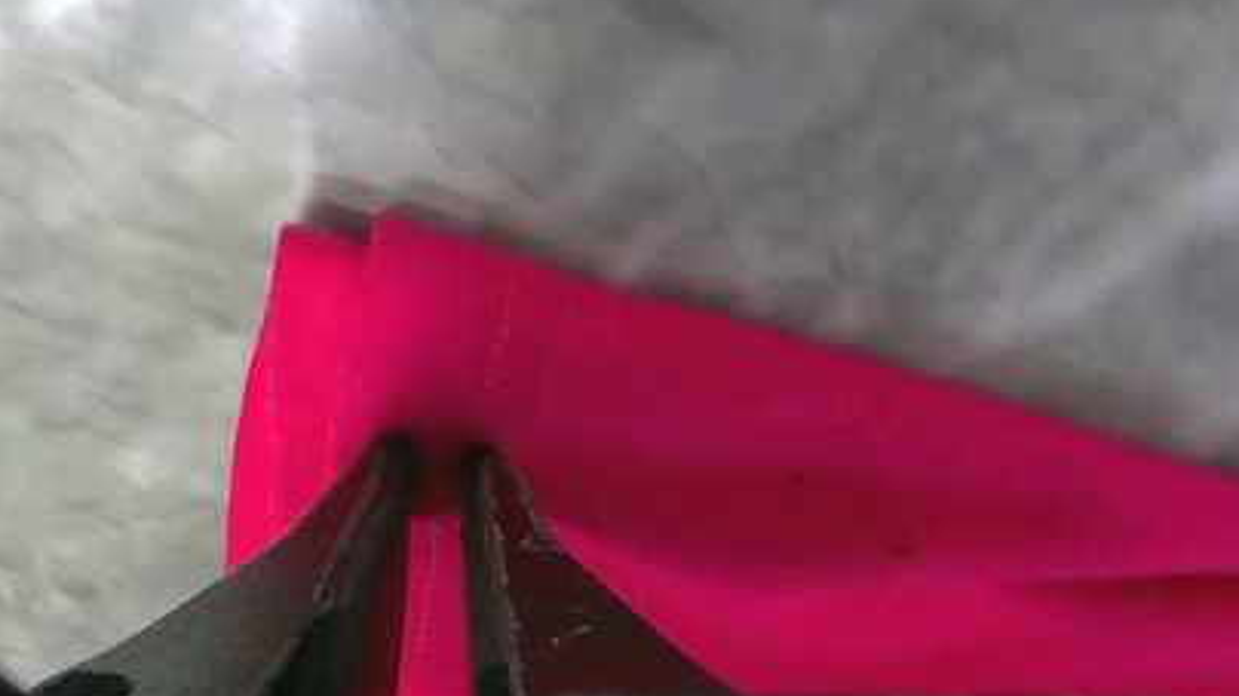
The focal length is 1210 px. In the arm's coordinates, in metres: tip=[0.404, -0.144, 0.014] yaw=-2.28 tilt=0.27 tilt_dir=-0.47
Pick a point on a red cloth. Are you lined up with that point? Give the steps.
Red cloth: at (841, 525)
Going straight down, the gripper lands at: (433, 464)
Offset right in the picture ≈ 0.051 m
Offset up in the picture ≈ -0.005 m
Picture right, in the arm's axes = (cos(yaw), sin(yaw)) = (cos(-2.28), sin(-2.28)) = (-0.651, -0.759)
Picture up, in the arm's axes = (-sin(yaw), cos(yaw)) = (0.759, -0.651)
Move = offset right × picture right + offset up × picture up = 0.051 × (-0.651, -0.759) + (-0.005) × (0.759, -0.651) = (-0.037, -0.035) m
New position = tip + move = (0.404, -0.144) + (-0.037, -0.035) = (0.367, -0.179) m
Distance to move = √((-0.037)² + (-0.035)²) = 0.051 m
Lined up (within 0.02 m)? 0.051 ≥ 0.02, so no
